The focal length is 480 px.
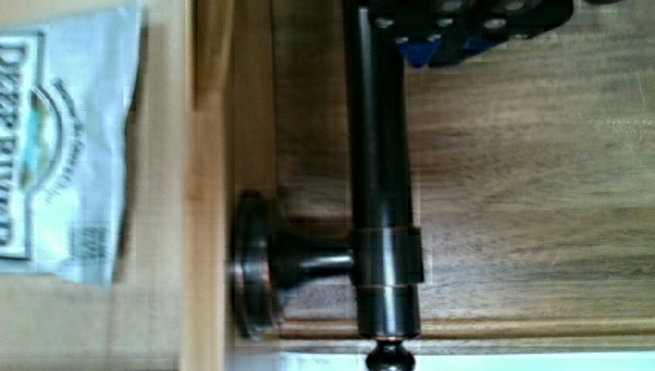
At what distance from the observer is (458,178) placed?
0.752 ft

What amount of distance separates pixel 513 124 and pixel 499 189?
0.032 m

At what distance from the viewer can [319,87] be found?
240 millimetres

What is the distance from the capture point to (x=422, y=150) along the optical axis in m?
0.232

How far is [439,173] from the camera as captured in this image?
0.230 meters

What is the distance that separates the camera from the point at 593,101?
22.9 cm

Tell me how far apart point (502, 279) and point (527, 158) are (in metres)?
0.058

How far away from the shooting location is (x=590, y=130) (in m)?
0.227

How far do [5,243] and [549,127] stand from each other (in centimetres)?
23.2

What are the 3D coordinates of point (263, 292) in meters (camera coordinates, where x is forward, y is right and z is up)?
(0.140, -0.021, -0.033)

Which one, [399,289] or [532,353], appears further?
[532,353]

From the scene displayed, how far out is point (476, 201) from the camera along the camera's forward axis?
227 mm

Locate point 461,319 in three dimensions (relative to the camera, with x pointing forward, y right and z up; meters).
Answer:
(0.221, 0.058, -0.064)

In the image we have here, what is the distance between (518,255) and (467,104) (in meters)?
0.076

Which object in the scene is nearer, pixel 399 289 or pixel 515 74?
pixel 399 289

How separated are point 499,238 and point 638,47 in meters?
0.115

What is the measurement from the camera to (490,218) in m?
0.226

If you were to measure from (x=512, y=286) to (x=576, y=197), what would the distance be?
2.04 inches

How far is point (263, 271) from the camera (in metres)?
0.139

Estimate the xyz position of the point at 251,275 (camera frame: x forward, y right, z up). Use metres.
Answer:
(0.139, -0.024, -0.028)
